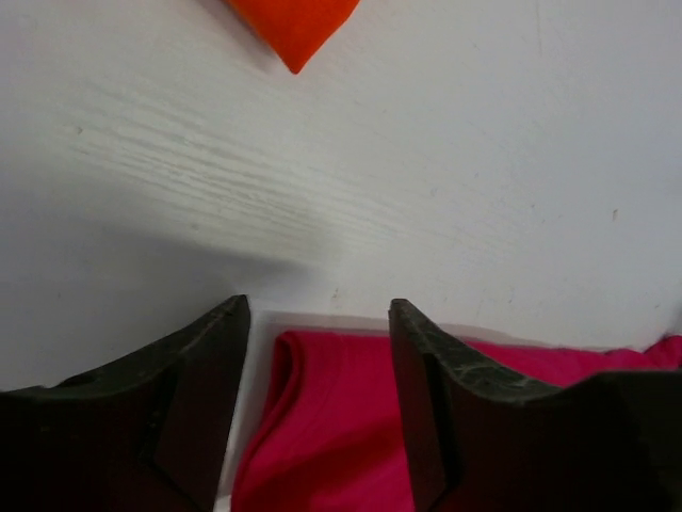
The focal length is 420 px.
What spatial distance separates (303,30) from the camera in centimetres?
11.9

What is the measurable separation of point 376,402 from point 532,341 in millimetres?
159

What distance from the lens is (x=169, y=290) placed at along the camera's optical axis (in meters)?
0.136

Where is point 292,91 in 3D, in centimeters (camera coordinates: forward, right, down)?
(14.4, -1.4, -5.8)

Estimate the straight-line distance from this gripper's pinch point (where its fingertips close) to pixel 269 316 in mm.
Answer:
23

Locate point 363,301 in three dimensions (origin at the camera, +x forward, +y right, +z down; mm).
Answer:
(189, 14, 19)

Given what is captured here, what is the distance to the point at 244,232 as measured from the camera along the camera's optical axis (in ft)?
0.479

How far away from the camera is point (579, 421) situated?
0.133 ft

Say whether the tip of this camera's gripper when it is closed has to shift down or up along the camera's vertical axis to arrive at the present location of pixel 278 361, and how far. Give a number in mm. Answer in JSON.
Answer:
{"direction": "down", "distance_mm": 23}

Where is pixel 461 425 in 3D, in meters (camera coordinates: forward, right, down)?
(0.067, 0.021, 0.026)

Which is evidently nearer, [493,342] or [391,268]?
[391,268]

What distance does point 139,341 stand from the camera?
0.440ft

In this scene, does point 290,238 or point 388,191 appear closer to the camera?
point 290,238

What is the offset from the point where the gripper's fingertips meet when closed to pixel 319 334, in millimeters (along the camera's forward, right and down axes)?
(24, 0, 14)

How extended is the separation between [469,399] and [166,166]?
0.107m

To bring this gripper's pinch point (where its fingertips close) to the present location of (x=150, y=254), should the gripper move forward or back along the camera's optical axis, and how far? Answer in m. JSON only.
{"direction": "back", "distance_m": 0.020}

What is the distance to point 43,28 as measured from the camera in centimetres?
10.1

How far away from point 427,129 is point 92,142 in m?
0.133

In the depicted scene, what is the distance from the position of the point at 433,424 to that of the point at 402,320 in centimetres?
4.1

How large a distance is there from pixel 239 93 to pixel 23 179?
6.5 cm

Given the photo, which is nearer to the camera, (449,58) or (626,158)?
(449,58)

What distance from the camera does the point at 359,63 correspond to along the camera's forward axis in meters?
0.157

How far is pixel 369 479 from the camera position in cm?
20.4

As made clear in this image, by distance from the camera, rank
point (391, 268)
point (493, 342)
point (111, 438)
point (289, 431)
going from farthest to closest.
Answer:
1. point (493, 342)
2. point (391, 268)
3. point (289, 431)
4. point (111, 438)

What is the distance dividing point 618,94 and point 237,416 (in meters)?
0.315

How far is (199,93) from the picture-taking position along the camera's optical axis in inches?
4.96

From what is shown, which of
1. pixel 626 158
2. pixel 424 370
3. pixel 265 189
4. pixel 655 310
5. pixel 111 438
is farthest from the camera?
pixel 655 310
